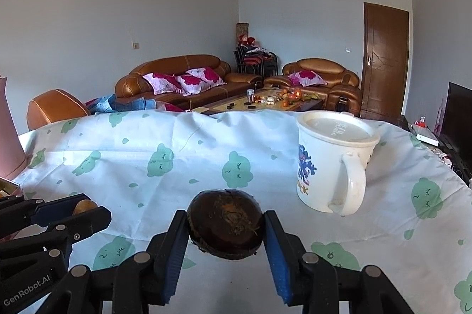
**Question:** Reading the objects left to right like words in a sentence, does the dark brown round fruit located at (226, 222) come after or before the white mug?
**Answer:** Before.

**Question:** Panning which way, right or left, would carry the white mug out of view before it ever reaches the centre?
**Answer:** Left.

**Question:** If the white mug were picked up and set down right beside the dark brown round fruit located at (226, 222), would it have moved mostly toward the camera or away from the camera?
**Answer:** Toward the camera.

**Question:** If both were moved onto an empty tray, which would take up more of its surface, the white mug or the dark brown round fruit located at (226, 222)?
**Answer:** The white mug.

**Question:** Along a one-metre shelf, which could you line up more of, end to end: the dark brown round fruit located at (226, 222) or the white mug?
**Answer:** The dark brown round fruit.

